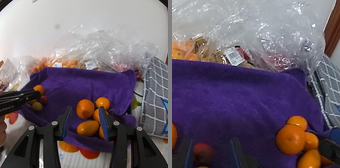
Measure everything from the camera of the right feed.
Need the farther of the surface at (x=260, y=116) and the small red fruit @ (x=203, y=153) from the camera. The surface at (x=260, y=116)
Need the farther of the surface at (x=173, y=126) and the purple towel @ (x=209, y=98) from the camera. The purple towel @ (x=209, y=98)
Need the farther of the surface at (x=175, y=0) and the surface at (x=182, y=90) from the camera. The surface at (x=175, y=0)
